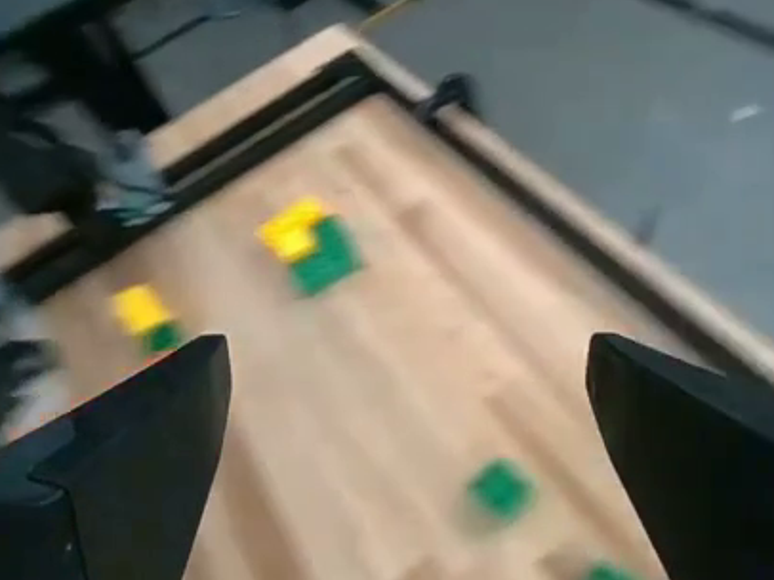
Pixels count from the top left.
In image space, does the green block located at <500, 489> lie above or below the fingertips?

The green block located at <500, 489> appears below the fingertips in the camera image.

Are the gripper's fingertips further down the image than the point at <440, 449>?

No.

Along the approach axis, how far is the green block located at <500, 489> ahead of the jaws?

Roughly 0.242m ahead of the tips.

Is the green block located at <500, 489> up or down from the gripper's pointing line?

It's down in the gripper's frame.

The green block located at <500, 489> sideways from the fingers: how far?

About 0.087m right.

